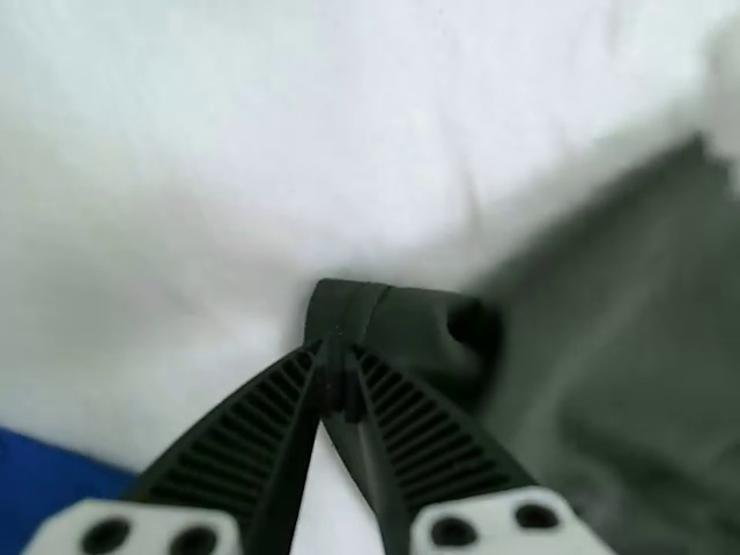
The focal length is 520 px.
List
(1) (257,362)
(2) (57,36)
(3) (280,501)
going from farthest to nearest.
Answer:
(1) (257,362) → (2) (57,36) → (3) (280,501)

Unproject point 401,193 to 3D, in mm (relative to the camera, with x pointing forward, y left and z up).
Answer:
(127, -8, 20)

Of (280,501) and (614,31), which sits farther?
(614,31)

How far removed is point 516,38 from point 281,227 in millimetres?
68

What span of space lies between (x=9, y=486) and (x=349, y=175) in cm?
12.9

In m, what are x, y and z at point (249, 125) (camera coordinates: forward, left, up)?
(0.120, 0.027, 0.035)

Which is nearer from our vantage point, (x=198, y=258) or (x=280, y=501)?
(x=280, y=501)

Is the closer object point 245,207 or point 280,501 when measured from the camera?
point 280,501

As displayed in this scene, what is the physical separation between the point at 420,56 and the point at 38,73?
0.275 ft

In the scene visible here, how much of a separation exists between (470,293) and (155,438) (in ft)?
0.335

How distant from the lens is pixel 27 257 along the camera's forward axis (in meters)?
0.132

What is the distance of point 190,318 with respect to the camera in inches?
5.51

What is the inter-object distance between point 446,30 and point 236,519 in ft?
0.335

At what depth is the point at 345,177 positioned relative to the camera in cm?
12.5

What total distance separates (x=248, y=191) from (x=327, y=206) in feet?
0.064

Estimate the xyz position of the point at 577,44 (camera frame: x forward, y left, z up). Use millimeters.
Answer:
(114, -45, 51)

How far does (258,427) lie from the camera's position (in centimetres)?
9.9

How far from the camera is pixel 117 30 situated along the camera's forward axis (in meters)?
0.112

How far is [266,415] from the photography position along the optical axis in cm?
10.2

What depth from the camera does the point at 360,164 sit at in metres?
0.124

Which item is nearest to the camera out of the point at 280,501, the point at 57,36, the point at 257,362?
the point at 280,501

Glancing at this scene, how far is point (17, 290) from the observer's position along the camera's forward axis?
0.445 feet

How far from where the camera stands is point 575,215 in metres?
0.131
